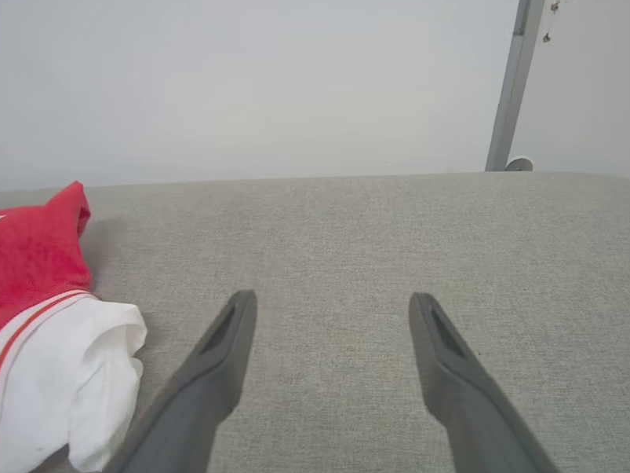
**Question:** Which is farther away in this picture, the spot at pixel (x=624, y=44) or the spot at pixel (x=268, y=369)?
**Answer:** The spot at pixel (x=624, y=44).

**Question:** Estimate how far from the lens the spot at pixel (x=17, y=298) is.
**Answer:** ~243 mm.

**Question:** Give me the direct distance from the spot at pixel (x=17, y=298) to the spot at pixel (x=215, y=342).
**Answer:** ~226 mm.

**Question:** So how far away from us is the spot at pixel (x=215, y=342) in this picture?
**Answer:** ~87 mm.

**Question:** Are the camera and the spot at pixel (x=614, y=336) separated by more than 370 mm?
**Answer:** No.

